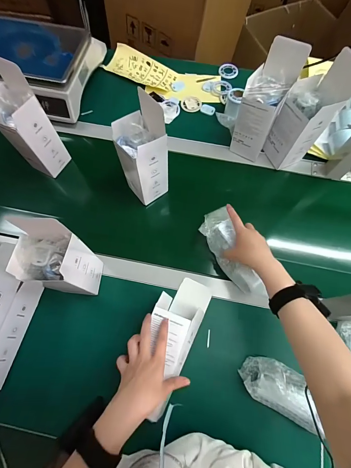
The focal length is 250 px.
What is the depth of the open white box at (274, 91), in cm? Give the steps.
Edge pixels: (293, 39), (234, 153)
Real size ≈ 28.0 cm
Size in pixels = √((293 − 234)² + (153 − 39)²) = 128 px
Depth = focal length × real size / size in pixels = 250 × 28.0 / 128 = 54.7 cm
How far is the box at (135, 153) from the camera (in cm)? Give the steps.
Edge pixels: (138, 86), (155, 200)
Real size ≈ 23.8 cm
Size in pixels = √((155 − 138)² + (200 − 86)²) = 115 px
Depth = focal length × real size / size in pixels = 250 × 23.8 / 115 = 51.7 cm
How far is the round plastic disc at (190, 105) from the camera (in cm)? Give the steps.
Edge pixels: (180, 104), (202, 104)
Real size ≈ 6.1 cm
Size in pixels = 202 − 180 = 22 px
Depth = focal length × real size / size in pixels = 250 × 6.1 / 22 = 69.3 cm
